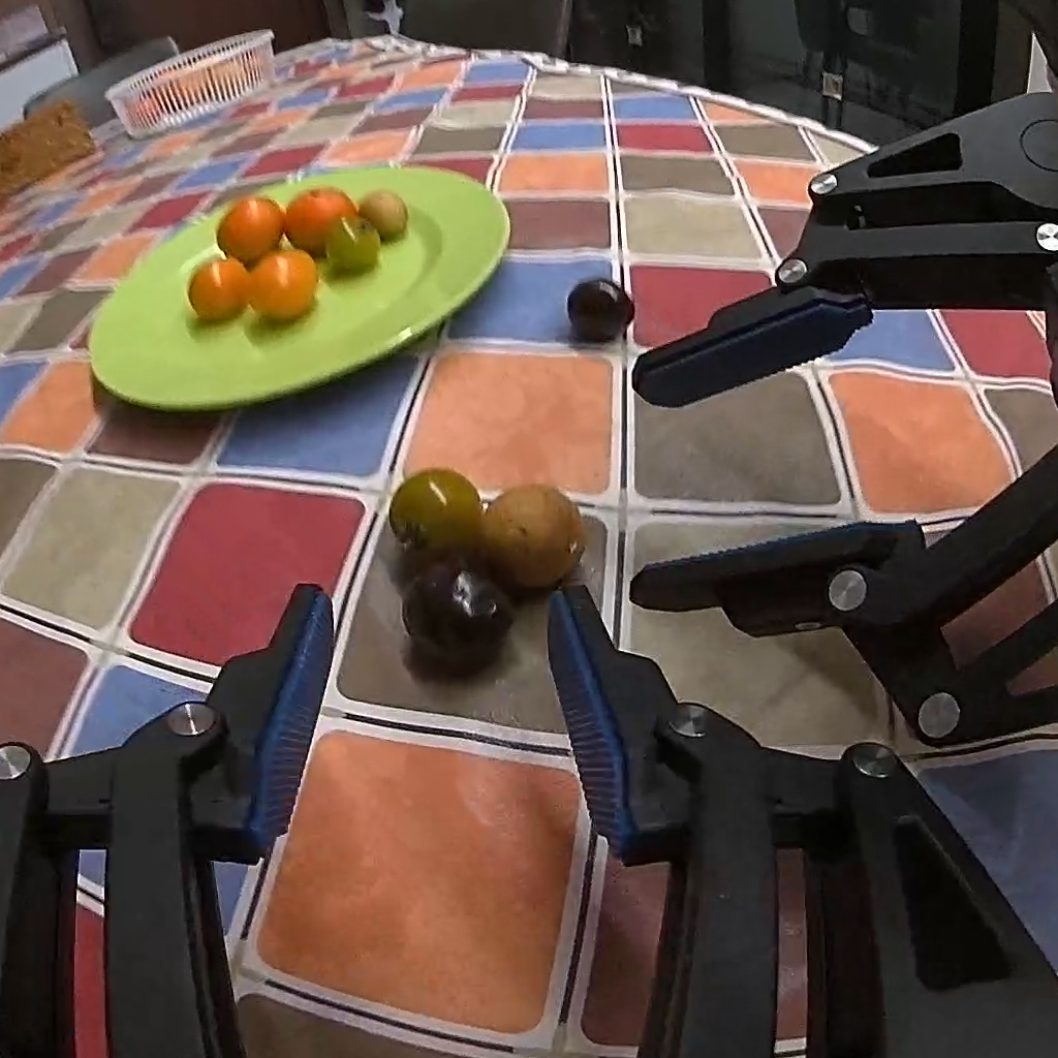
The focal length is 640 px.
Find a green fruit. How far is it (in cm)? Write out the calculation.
Pixel: (432, 514)
Endpoints: (390, 510), (481, 510)
Span in pixels = 481 - 390 = 91 px
True span ~ 2.5 cm
Distance from the camera = focal length * true span / span in pixels = 640 * 2.5 / 91 = 17.6 cm
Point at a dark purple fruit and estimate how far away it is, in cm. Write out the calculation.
Pixel: (598, 308)
Endpoints: (567, 310), (633, 310)
Span in pixels = 633 - 567 = 66 px
True span ~ 2.6 cm
Distance from the camera = focal length * true span / span in pixels = 640 * 2.6 / 66 = 25.2 cm
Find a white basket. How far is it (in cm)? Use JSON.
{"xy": [167, 94], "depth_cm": 71.0}
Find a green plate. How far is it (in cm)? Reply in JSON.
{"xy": [156, 355], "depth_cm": 27.6}
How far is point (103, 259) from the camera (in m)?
0.421
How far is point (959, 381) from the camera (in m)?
0.195
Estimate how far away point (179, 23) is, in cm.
182.1
